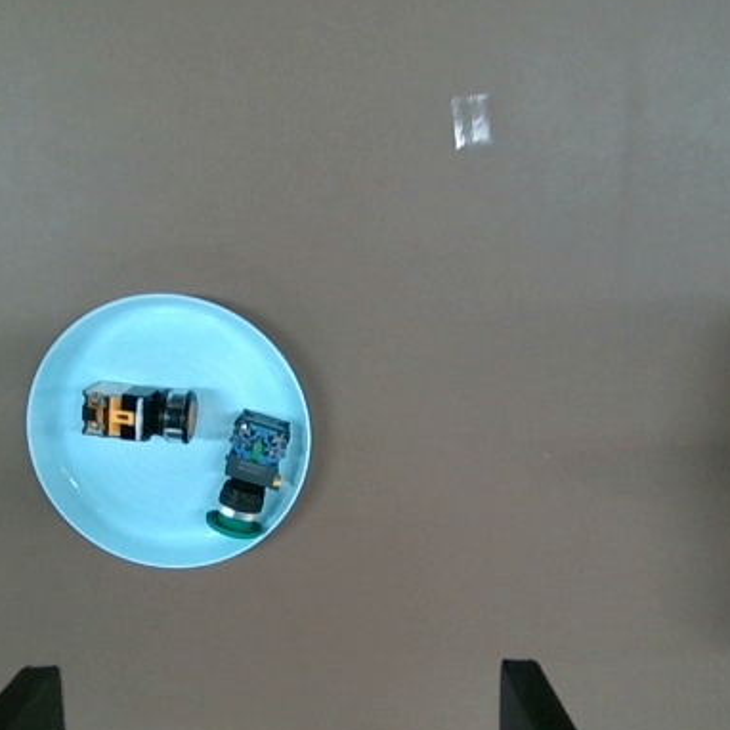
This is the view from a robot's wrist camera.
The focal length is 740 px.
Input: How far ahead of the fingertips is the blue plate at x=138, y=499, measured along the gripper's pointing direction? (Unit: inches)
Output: The blue plate at x=138, y=499: 13.3 in.
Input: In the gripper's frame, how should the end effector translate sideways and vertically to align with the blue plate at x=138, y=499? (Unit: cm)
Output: It's 12.3 cm left and 3.7 cm down.
